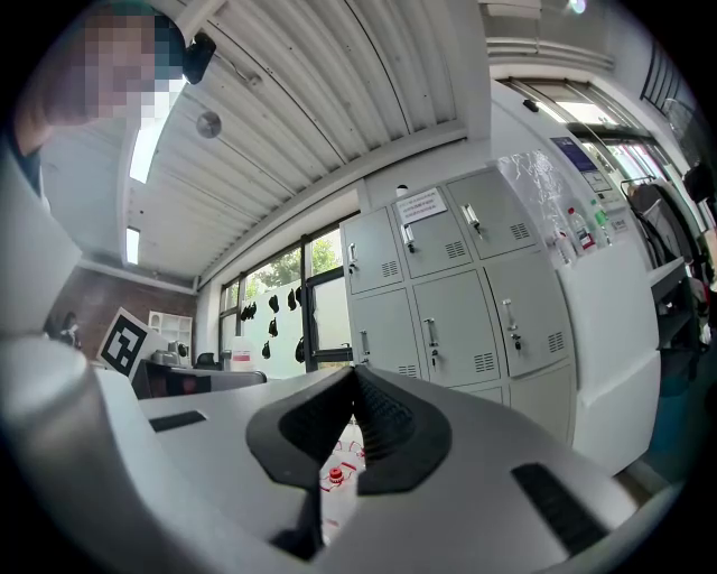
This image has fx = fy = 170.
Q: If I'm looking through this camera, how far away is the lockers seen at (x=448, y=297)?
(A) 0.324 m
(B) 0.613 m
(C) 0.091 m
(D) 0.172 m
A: (B)
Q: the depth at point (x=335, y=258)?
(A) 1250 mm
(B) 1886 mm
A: (B)
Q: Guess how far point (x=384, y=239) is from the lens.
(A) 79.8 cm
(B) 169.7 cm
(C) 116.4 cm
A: (A)
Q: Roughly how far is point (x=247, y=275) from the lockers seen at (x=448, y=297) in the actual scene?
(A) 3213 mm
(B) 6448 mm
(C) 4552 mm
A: (A)
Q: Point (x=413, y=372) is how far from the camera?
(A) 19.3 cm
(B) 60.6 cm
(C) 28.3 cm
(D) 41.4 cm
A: (B)
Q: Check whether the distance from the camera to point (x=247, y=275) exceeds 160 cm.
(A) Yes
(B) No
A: (A)
